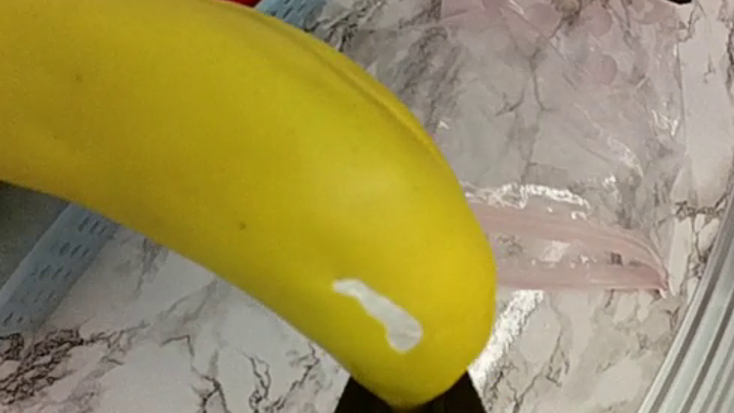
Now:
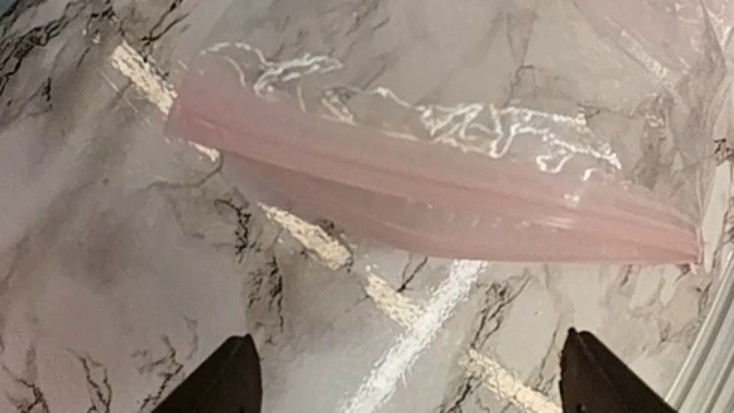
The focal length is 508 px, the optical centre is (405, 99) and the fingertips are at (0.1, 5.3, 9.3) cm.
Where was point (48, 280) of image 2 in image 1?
[230, 307]
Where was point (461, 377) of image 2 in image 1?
[496, 368]
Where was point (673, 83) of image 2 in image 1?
[638, 166]
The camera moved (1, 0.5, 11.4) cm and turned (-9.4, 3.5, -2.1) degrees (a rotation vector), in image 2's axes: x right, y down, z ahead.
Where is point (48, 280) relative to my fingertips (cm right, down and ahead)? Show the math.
Same point in image 1: (230, 307)
Lens distortion: too large to triangulate
Estimated depth ≈ 13.3 cm
Right of the camera ≈ -11.9 cm
Down from the camera ≈ 6.0 cm
Offset = (right, down, depth) - fingertips = (-11.9, 6.0, 13.3) - (0.1, 5.3, 9.3) = (-12.0, 0.7, 4.0) cm
Between the fingers? no
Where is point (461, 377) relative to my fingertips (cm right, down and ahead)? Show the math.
Same point in image 1: (496, 368)
Lens distortion: too large to triangulate
Estimated depth ≈ 17.2 cm
Right of the camera ≈ 2.1 cm
Down from the camera ≈ 10.5 cm
Offset = (right, down, depth) - fingertips = (2.1, 10.5, 17.2) - (0.1, 5.3, 9.3) = (2.0, 5.2, 7.9) cm
Between the fingers? no
